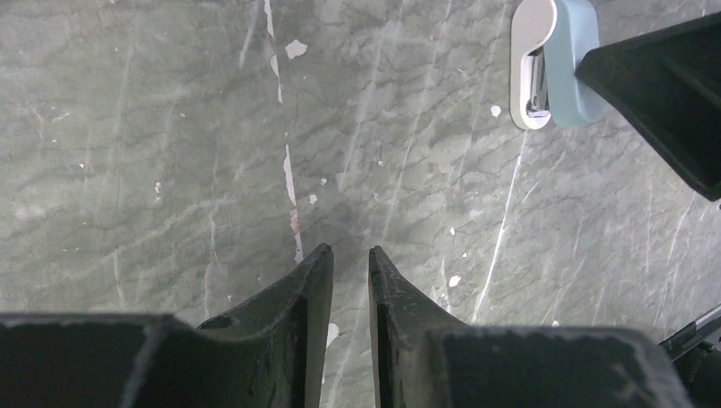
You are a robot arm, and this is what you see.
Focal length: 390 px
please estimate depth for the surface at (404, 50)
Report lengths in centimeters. Maybe 17 centimeters.
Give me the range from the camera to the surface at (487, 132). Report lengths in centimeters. Maybe 21 centimeters.
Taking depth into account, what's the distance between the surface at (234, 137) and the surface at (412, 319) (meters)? It comes to 0.10 meters.
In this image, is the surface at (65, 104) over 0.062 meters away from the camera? Yep.
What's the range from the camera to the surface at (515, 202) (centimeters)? 22 centimeters.
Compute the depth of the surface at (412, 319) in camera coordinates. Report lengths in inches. Roughly 3 inches from the viewpoint.
